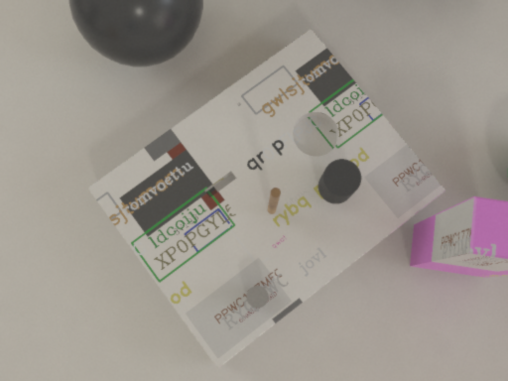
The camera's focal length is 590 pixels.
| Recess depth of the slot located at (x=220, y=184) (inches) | 0.2 |
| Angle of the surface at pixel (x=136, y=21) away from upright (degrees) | 41 |
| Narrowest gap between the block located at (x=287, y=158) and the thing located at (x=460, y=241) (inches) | 0.2 |
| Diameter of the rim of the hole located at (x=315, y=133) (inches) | 0.9 |
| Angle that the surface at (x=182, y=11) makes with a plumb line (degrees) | 28 |
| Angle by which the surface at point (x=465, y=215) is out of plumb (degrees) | 0 |
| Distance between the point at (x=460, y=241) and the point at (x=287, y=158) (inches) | 3.7 |
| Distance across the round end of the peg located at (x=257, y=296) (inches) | 0.4 |
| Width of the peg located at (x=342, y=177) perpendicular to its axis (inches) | 0.7 |
